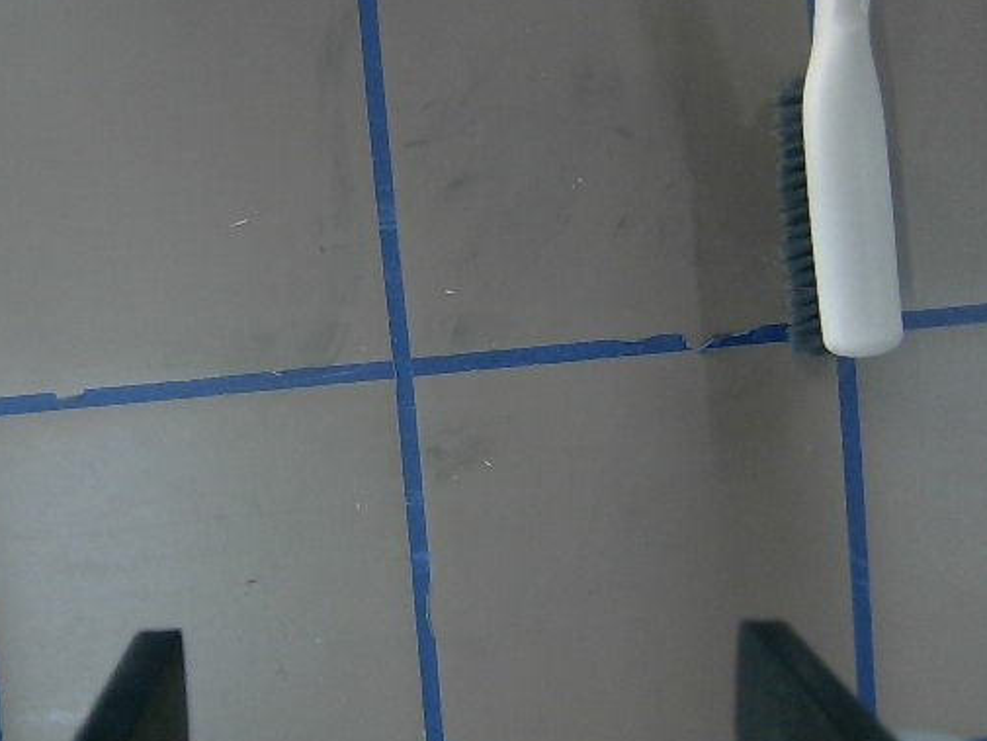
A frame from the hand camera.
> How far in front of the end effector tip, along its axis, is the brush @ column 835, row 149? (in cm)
27.8 centimeters.
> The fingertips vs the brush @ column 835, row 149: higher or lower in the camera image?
Lower.
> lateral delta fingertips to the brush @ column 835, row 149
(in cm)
19.4 centimeters right.
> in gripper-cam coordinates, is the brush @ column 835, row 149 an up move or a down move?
Up.
